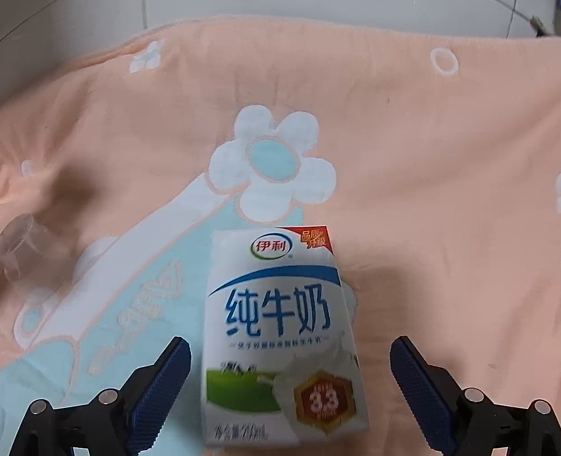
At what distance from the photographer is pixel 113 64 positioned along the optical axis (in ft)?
0.599

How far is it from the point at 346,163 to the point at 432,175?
0.066 meters

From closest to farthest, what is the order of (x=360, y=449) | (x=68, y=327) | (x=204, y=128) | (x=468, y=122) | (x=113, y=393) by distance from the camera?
(x=113, y=393)
(x=360, y=449)
(x=68, y=327)
(x=468, y=122)
(x=204, y=128)

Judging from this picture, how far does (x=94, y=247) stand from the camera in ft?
0.615

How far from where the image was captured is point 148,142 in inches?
8.27

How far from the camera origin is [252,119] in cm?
20.4

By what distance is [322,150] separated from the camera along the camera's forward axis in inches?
8.15

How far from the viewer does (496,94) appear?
14.2 centimetres

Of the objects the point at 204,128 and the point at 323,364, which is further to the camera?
the point at 204,128

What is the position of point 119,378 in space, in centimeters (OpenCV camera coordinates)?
(-9.4, 8.2, 12.1)

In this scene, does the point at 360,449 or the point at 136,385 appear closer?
the point at 136,385

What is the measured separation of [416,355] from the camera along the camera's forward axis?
0.279 ft

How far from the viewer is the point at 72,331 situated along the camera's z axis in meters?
0.137

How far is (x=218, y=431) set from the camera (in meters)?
0.080

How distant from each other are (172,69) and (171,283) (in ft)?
0.535

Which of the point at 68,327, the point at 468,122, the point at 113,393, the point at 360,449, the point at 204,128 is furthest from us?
the point at 204,128

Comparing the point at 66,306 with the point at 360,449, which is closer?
the point at 360,449

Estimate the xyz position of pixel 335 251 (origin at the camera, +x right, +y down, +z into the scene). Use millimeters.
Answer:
(37, 16, 186)

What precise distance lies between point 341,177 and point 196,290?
0.437ft

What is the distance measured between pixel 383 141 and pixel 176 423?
0.736ft

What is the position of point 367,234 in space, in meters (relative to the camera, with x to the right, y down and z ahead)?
(0.063, 0.004, 0.193)

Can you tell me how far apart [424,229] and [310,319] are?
4.75 inches

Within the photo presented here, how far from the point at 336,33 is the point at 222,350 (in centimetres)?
22.2
